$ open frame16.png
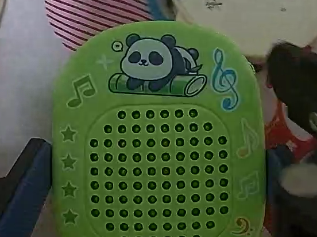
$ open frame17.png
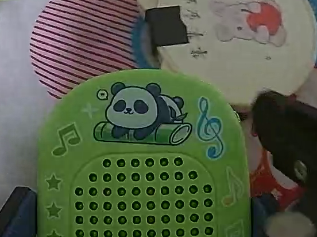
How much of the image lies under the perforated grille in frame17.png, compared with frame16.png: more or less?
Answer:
less
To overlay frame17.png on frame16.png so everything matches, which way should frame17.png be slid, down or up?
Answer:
up
